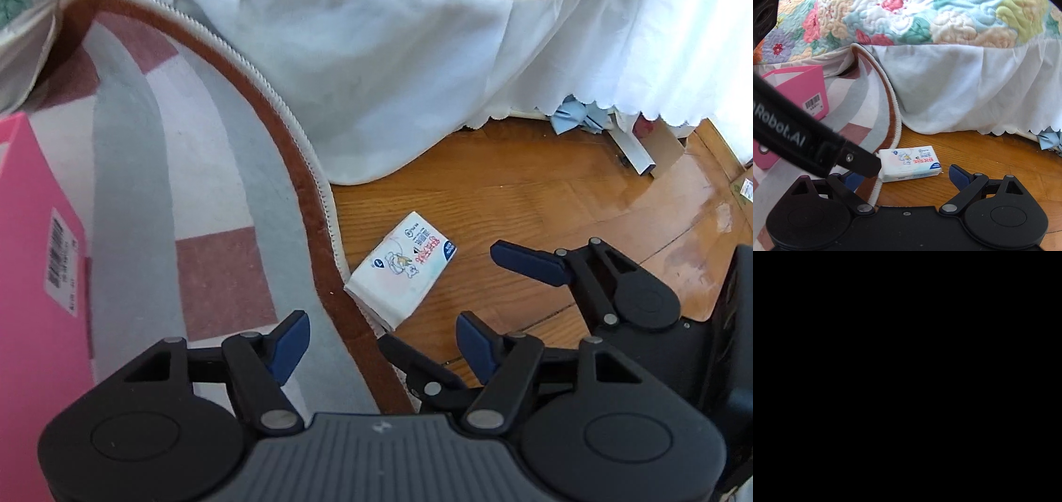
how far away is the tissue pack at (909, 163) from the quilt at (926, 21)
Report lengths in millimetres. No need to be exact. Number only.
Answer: 204
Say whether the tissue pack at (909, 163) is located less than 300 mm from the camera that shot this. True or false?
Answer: true
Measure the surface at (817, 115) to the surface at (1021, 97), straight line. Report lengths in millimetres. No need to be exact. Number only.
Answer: 407
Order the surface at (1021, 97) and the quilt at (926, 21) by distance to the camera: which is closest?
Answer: quilt at (926, 21)
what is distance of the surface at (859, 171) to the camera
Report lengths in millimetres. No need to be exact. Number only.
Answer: 94
